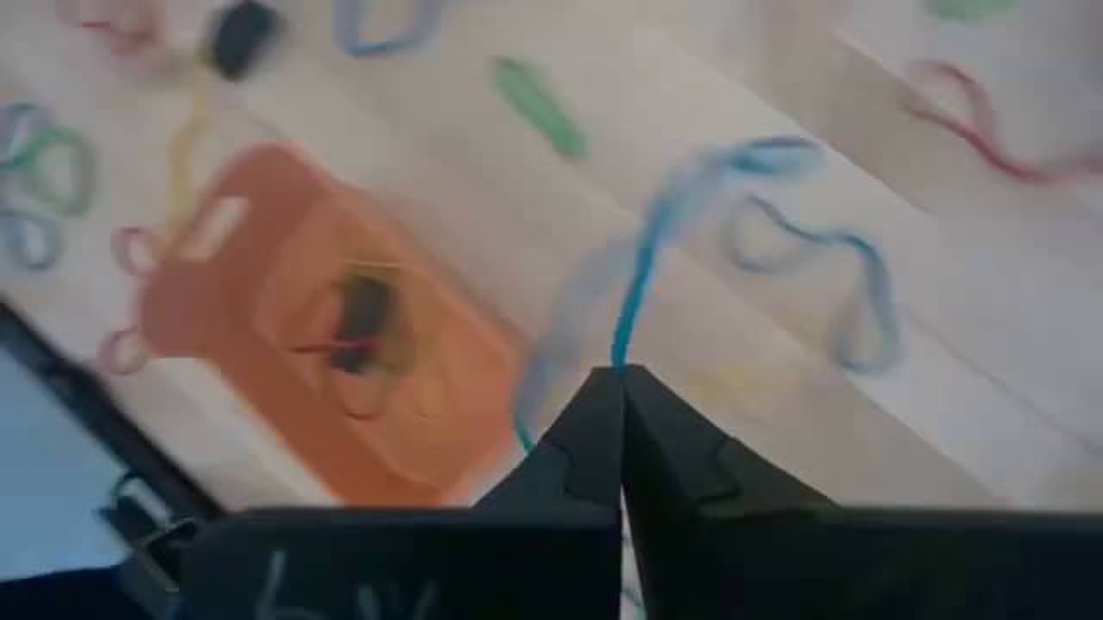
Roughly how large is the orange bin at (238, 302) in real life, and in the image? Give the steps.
Real size ≈ 21.3 cm
Opposite edges: (190, 220), (496, 455)
Size in the image = sqrt((496 - 190)^2 + (455 - 220)^2) = 386 px
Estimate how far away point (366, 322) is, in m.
0.35
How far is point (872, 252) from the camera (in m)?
0.30
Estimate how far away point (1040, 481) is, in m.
0.29
